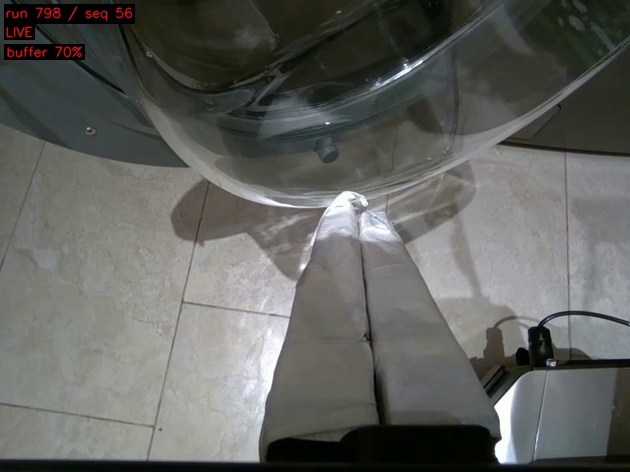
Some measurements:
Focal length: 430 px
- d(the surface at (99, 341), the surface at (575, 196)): 0.917 m
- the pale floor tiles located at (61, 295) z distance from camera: 0.758 m
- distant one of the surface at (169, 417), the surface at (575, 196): the surface at (575, 196)
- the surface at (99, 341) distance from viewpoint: 0.736 m
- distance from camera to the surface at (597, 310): 0.743 m
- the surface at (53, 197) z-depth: 0.810 m
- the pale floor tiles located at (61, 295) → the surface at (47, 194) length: 0.202 m
